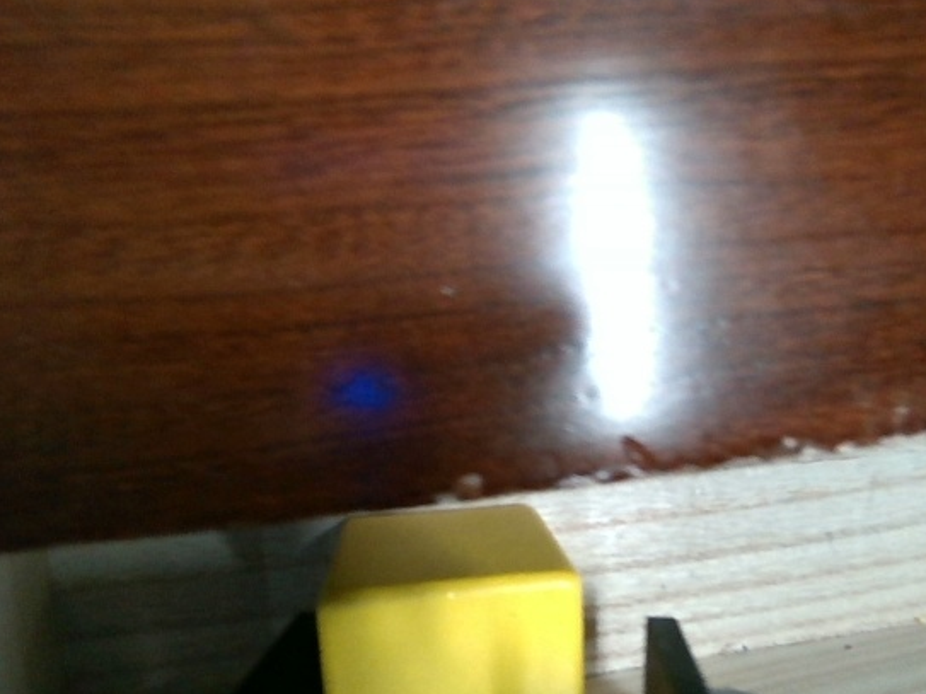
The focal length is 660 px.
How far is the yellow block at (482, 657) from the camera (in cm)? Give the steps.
Real size ≈ 4.3 cm
Endpoints: (323, 661), (582, 656)
Apparent size = √((582 - 323)² + (661 - 656)²) = 259 px
Distance from the camera = focal length · real size / apparent size = 660 · 4.3 / 259 = 11.0 cm
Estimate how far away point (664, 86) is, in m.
0.081
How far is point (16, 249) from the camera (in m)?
0.070
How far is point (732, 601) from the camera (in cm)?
18.7
